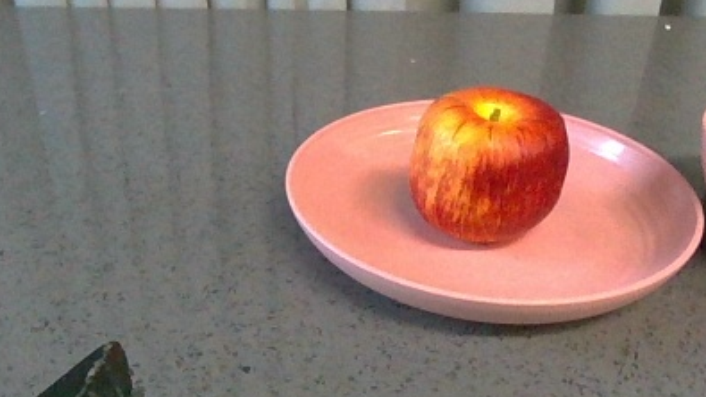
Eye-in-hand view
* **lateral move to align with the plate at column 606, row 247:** right by 110 millimeters
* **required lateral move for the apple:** right
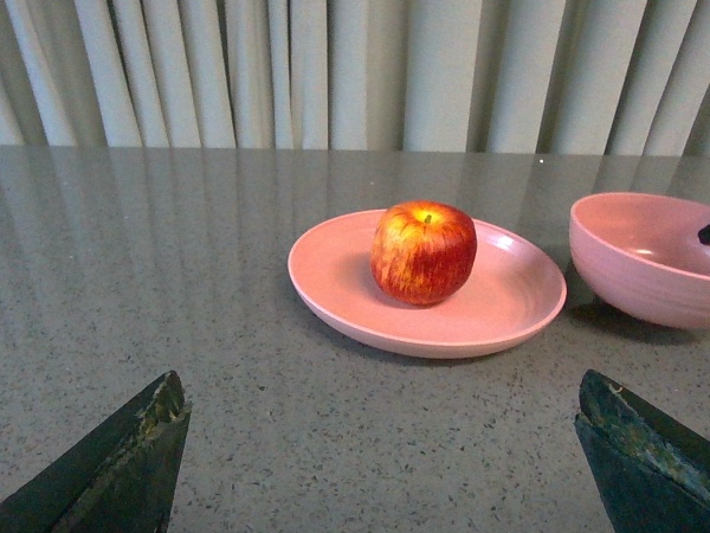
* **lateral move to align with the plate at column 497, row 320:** right by 104 millimeters
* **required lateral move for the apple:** right
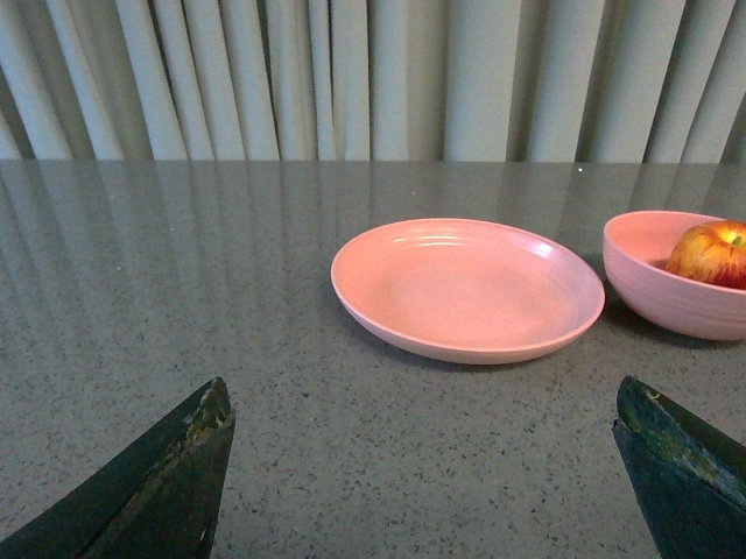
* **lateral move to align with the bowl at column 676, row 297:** right by 175 millimeters
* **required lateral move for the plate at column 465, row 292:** right
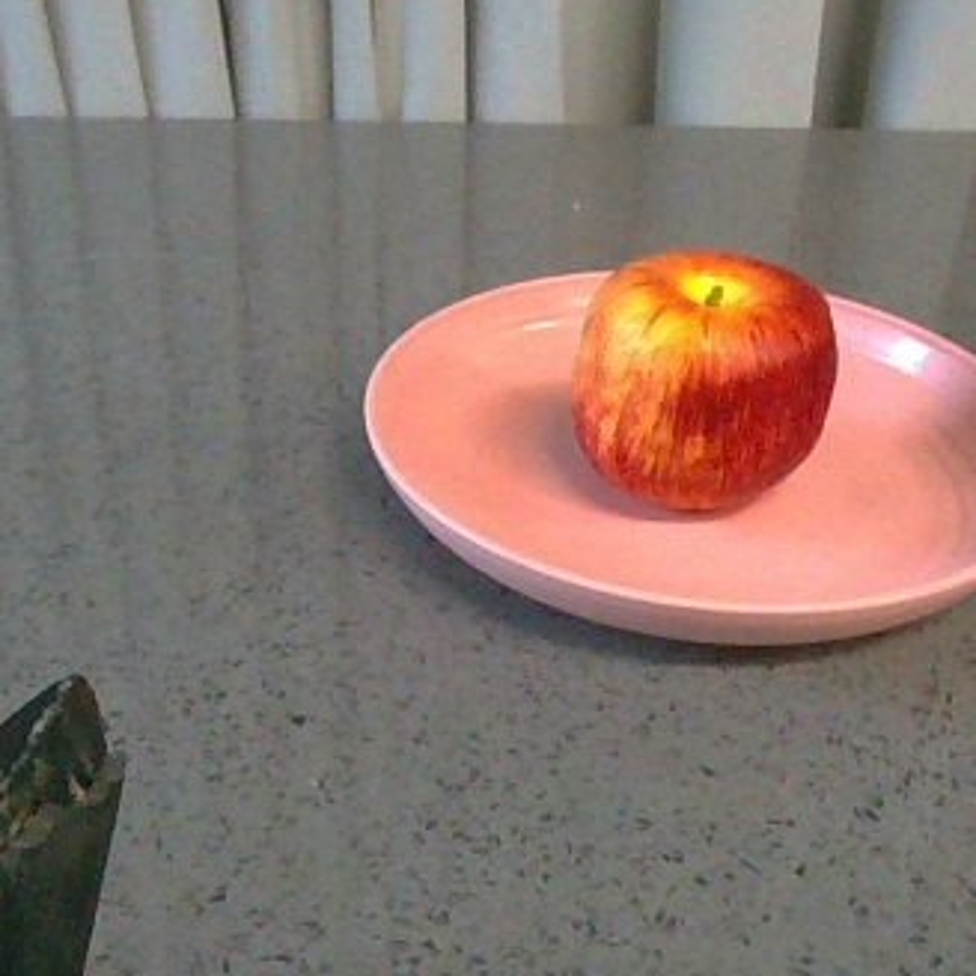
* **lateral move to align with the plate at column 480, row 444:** left by 7 millimeters
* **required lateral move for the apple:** right
